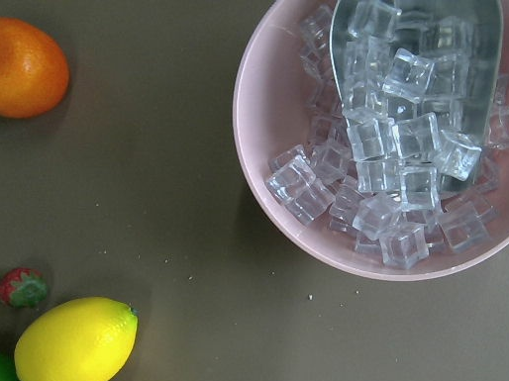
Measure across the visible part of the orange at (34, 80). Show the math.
True span ≈ 6.5 cm
Edges: (34, 27), (34, 115)
Span in pixels = 115 - 27 = 88 px
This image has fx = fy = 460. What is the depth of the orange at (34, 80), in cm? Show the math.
Distance from the camera = focal length · true span / span in pixels = 460 · 6.5 / 88 = 34.0 cm
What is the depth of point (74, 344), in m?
0.32
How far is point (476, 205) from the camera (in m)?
0.29
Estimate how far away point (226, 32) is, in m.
0.37
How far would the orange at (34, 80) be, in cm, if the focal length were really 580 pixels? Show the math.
Distance from the camera = focal length · true span / span in pixels = 580 · 6.5 / 88 = 42.8 cm
